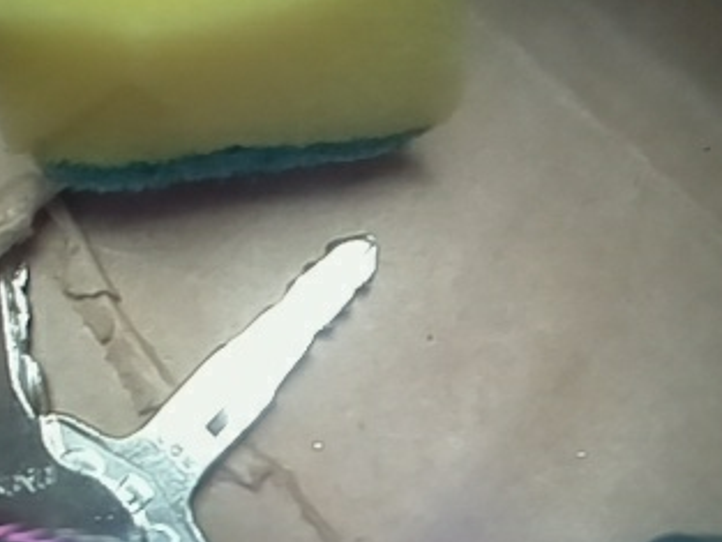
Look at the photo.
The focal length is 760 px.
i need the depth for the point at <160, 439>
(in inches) I'd say 3.3 inches.
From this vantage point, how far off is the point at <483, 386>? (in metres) It's 0.091 metres away.
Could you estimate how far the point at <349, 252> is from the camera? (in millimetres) Its depth is about 93 millimetres.
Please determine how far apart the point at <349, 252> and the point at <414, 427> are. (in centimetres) ~2.2 centimetres
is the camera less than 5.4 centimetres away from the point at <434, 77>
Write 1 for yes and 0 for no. 0
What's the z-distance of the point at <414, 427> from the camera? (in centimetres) Looks like 8.9 centimetres.
